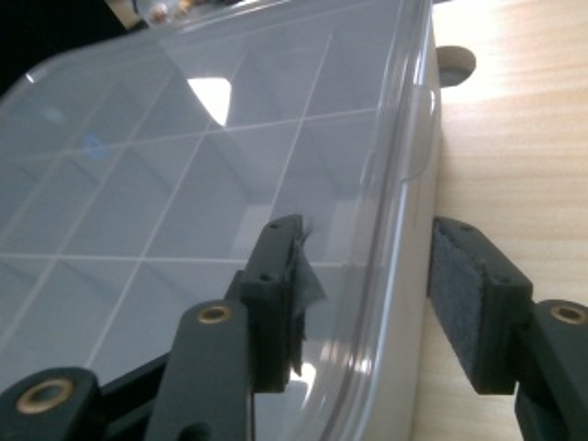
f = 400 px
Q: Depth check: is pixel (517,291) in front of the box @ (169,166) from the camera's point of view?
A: Yes
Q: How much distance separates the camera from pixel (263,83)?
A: 22.5 centimeters.
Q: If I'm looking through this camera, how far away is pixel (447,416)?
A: Maybe 15.6 centimeters.
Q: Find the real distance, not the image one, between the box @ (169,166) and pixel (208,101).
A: approx 4.6 centimeters
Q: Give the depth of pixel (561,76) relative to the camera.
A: About 22.4 centimeters from the camera.
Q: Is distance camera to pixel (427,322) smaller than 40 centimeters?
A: Yes
